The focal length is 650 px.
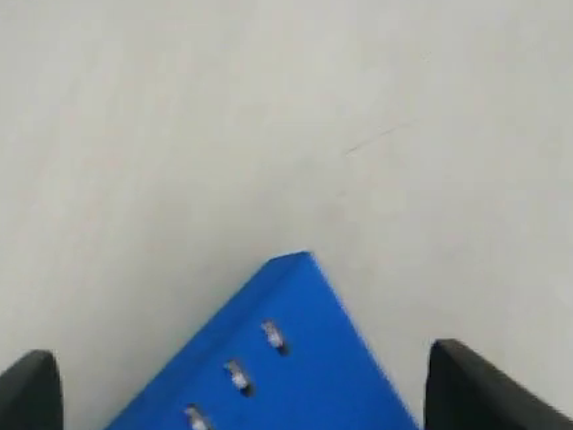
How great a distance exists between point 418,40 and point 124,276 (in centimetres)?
21.2

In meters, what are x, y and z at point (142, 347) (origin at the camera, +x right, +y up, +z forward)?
(-0.049, -0.045, 0.221)

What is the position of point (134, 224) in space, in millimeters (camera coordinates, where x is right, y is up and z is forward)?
(-54, -4, 232)

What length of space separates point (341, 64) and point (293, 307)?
134 millimetres

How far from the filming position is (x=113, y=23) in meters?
0.248

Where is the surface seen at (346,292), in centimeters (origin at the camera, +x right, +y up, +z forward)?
(2.5, -3.3, 27.8)

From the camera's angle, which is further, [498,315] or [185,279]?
[498,315]

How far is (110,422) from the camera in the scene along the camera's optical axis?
208 millimetres

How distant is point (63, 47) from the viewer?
0.233 meters

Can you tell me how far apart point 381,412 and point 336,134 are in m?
0.123

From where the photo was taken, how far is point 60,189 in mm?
219

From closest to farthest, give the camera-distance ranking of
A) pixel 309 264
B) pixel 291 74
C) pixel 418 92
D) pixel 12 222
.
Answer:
1. pixel 12 222
2. pixel 309 264
3. pixel 291 74
4. pixel 418 92

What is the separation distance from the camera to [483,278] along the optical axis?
330 millimetres

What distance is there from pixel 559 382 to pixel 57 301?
0.255 meters

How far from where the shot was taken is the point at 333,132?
30.0cm

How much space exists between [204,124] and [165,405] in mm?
113

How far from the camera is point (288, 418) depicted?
222 mm

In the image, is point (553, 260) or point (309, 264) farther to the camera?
point (553, 260)

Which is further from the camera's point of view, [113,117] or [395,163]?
[395,163]

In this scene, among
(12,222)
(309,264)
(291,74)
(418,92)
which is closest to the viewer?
(12,222)

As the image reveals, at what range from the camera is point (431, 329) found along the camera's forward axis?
0.987 feet

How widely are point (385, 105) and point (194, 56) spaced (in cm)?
10.4

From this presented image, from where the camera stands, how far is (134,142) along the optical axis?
240 millimetres
